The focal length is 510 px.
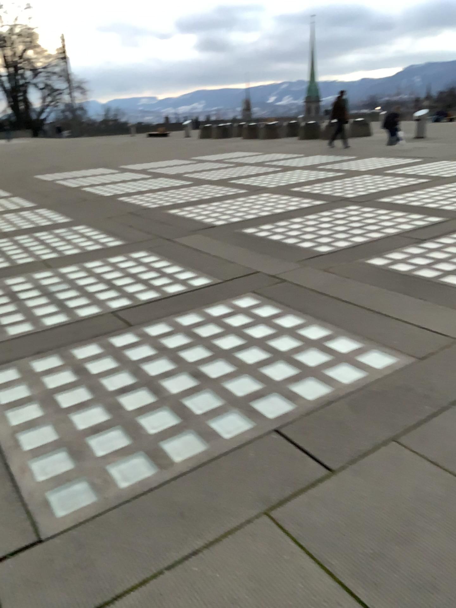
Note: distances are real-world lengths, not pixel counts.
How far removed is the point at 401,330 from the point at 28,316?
113 inches

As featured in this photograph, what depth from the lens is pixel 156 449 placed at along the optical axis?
236 centimetres

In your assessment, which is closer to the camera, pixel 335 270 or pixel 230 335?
pixel 230 335

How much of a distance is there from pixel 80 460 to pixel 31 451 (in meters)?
0.29

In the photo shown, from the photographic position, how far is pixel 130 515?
197 centimetres

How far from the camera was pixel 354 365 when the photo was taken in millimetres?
3014

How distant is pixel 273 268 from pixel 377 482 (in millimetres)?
3101

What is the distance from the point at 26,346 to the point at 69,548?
6.55ft

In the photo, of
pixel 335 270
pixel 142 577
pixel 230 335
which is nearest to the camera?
pixel 142 577

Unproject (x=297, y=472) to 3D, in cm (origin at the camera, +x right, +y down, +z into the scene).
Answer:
(30, 74, 215)

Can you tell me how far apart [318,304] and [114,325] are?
1.59 metres

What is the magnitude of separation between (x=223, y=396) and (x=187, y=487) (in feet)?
2.41

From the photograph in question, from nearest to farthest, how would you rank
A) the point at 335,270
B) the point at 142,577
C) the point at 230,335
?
1. the point at 142,577
2. the point at 230,335
3. the point at 335,270

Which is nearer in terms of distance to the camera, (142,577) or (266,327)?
(142,577)

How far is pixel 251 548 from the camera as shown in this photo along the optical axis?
5.86ft

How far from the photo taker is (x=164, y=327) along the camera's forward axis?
3719 mm

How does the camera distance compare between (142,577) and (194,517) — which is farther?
(194,517)

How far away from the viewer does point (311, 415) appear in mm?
2557

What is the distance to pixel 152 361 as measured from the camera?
10.6 ft

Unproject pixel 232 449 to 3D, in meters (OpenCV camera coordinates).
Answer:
(0.03, 0.70, 2.33)

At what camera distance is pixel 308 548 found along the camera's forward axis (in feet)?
5.80

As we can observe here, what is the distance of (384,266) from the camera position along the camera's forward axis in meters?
4.88

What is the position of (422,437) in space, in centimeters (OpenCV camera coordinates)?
(89, 64, 232)
